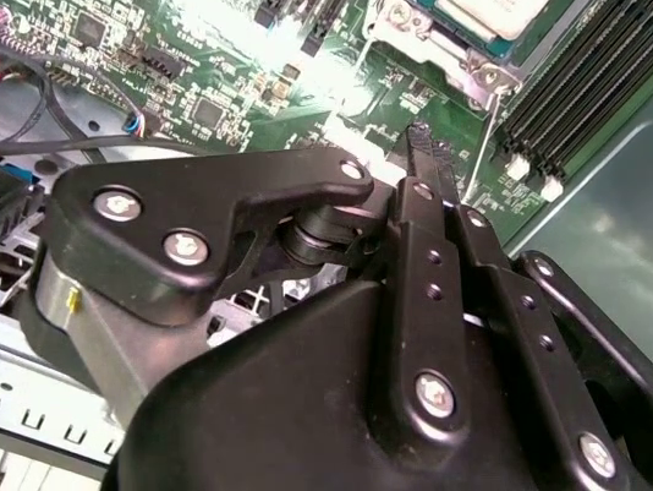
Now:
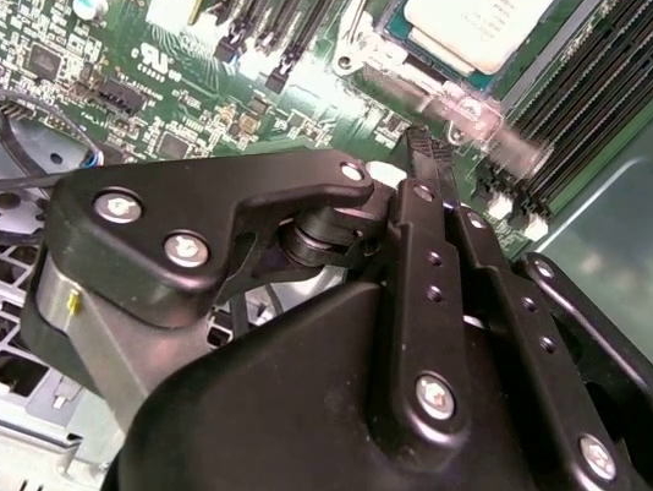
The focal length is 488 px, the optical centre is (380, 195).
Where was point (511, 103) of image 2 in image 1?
[529, 69]
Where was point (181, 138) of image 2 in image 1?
[216, 104]
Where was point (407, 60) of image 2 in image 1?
[433, 27]
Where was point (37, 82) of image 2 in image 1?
[82, 49]
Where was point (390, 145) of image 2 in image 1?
[414, 111]
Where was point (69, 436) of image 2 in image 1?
hidden
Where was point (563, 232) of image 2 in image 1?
[576, 194]
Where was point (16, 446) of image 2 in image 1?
[65, 389]
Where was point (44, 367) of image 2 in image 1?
hidden
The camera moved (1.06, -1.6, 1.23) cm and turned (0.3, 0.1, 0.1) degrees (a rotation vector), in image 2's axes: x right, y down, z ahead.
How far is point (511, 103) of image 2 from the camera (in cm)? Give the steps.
Same point in image 1: (529, 69)
Lens distortion: small
With the camera's turn undone = (529, 69) rotated by (-0.3, -0.1, -0.1) degrees = (528, 72)
Parallax in y = 72 − 103 = -31 px
Pixels from centre = 72 − 195 = -123 px
Depth = (focal length × move down − pixels from centre × move ahead) ÷ parallax = (488 × (-1.6) − (-123) × 1.23) ÷ (-31) = (-780.8 − (-151.29)) ÷ (-31) = -629.51 ÷ (-31) = 20.3 cm
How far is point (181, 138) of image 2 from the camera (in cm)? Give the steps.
Same point in image 1: (216, 104)
Lens distortion: small
With the camera's turn undone = (216, 104) rotated by (-0.3, -0.1, -0.1) degrees = (215, 107)
Parallax in x = 215 − 181 = 34 px
Pixels from centre = 215 − 380 = -165 px
Depth = (focal length × move right − pixels from centre × move ahead) ÷ parallax = (488 × 1.06 − (-165) × 1.23) ÷ 34 = (517.28 − (-202.95)) ÷ 34 = 720.23 ÷ 34 = 21.2 cm
